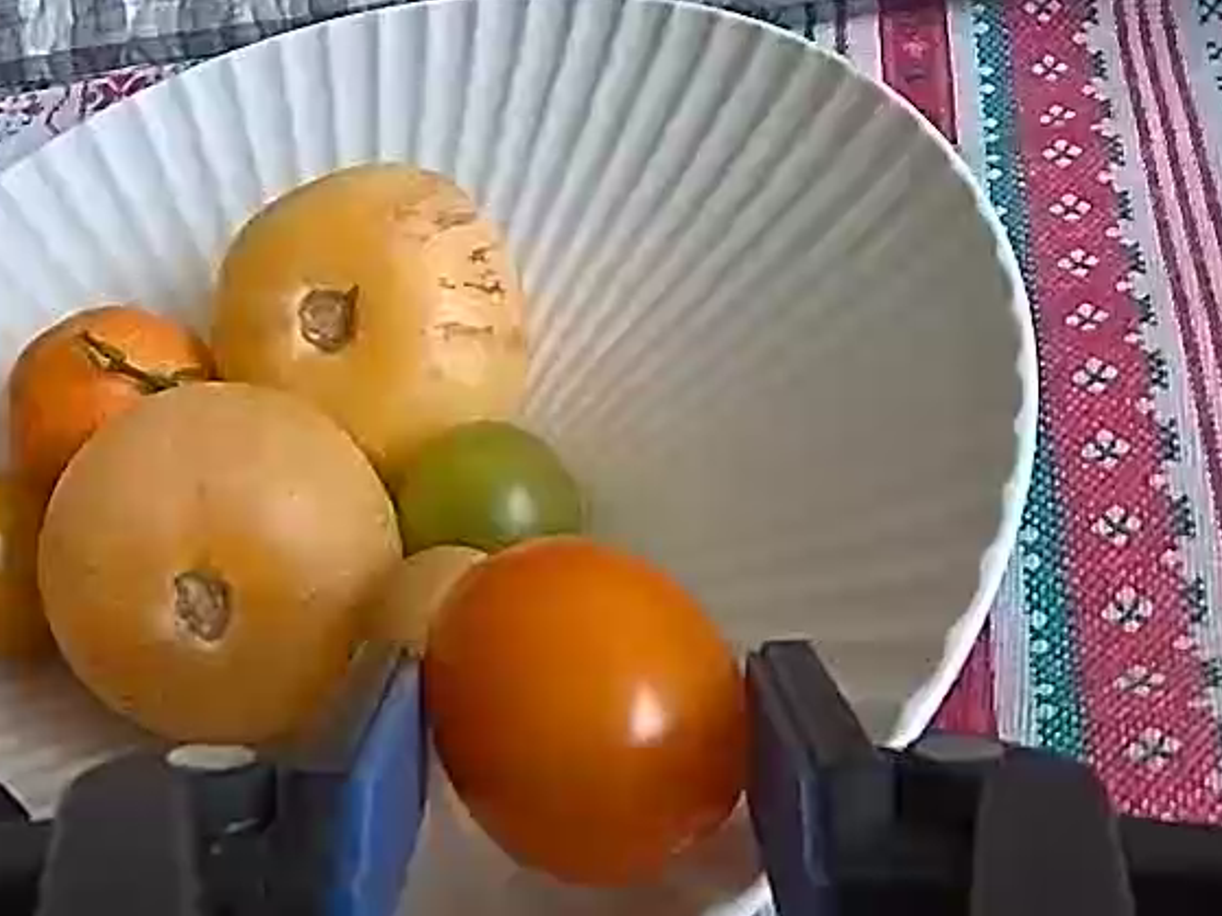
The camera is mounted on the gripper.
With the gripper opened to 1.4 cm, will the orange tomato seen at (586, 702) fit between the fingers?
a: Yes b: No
b
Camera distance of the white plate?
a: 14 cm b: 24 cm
b
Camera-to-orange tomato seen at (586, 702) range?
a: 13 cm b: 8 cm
a
